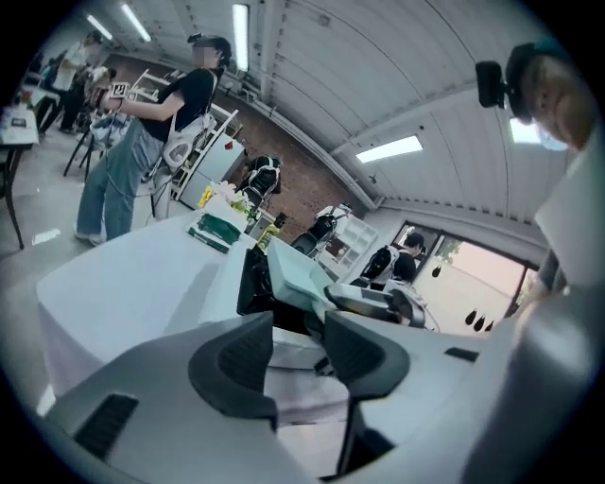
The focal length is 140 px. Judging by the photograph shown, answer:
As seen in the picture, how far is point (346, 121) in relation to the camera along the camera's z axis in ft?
6.760

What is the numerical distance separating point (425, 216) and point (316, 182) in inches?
104.30

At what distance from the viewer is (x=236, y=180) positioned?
2805 millimetres

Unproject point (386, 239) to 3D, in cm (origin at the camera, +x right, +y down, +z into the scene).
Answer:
(199.8, -6.9, 309.2)

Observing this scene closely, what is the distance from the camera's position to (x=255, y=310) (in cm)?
17.5

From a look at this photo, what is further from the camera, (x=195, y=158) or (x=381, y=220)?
(x=381, y=220)

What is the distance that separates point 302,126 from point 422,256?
3957 mm

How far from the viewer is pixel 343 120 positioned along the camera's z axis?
207.7cm

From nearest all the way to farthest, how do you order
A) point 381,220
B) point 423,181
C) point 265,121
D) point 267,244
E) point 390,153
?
point 267,244 < point 390,153 < point 423,181 < point 265,121 < point 381,220

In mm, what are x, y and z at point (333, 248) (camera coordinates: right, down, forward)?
(825, 147, 3668)

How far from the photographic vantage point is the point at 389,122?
1.377 metres

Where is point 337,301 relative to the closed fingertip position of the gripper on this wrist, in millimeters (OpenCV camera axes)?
(36, 18, 53)

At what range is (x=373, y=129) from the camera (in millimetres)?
1659

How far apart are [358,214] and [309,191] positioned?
1.657 meters

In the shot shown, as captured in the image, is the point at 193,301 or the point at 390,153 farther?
the point at 390,153

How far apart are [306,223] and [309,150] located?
5.976ft

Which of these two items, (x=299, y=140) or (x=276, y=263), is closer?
(x=276, y=263)

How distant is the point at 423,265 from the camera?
226.6 cm

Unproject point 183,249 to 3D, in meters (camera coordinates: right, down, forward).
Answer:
(-0.284, 0.016, 0.288)

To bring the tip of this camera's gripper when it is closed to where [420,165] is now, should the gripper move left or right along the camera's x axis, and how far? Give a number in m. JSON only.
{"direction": "right", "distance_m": 2.003}

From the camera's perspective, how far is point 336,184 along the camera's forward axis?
3.565 meters

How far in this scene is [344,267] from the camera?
338.6 centimetres

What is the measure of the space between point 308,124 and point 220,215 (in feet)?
11.415

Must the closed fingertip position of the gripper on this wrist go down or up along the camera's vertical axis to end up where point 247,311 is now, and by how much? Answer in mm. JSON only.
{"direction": "down", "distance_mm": 33}

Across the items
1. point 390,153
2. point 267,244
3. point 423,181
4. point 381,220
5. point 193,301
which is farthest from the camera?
point 381,220

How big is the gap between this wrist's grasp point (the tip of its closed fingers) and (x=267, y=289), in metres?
0.149

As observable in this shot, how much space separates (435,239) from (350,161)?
2616 mm
